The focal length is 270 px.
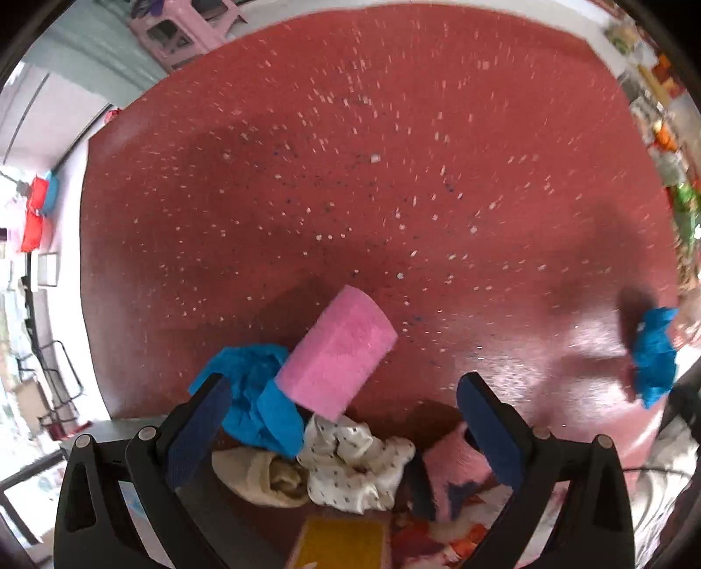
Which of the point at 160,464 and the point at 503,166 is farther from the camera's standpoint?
the point at 503,166

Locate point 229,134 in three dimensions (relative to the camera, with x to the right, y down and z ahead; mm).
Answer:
(-102, -146, 191)

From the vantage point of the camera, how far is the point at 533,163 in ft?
0.519

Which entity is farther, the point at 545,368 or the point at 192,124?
the point at 192,124

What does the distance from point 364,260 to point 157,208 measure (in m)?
0.206

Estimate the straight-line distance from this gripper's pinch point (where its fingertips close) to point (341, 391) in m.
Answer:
0.030

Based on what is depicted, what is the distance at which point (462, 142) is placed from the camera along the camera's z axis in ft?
0.546

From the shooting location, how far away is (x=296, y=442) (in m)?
0.163

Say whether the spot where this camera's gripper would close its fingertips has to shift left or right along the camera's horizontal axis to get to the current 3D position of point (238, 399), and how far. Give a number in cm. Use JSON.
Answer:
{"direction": "left", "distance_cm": 7.0}

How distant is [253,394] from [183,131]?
0.840 feet

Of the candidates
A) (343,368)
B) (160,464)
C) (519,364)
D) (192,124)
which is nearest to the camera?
(160,464)

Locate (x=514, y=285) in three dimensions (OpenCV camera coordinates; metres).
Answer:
(0.124, -0.010, 0.169)

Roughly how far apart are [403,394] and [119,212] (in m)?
0.343

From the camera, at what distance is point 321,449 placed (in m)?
0.169

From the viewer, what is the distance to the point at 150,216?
207 mm

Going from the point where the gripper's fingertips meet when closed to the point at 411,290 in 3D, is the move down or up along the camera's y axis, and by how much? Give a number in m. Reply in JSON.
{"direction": "up", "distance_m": 0.040}

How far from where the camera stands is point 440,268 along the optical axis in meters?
0.176

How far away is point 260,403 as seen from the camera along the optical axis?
14.8cm

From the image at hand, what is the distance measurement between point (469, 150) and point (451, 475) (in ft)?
0.757

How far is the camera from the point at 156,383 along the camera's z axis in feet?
0.717

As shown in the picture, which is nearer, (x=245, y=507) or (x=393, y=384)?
(x=393, y=384)

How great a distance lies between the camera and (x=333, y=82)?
176 mm

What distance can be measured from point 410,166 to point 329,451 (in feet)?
0.696

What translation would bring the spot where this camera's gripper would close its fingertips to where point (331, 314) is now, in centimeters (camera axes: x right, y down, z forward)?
(-0.7, -2.6, 1.9)

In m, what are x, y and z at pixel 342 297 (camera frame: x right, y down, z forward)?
(-0.001, -0.001, 0.152)

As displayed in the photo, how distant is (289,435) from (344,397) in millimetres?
48

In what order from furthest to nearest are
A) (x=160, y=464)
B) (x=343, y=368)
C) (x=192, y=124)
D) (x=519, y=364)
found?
(x=192, y=124) > (x=519, y=364) > (x=343, y=368) > (x=160, y=464)
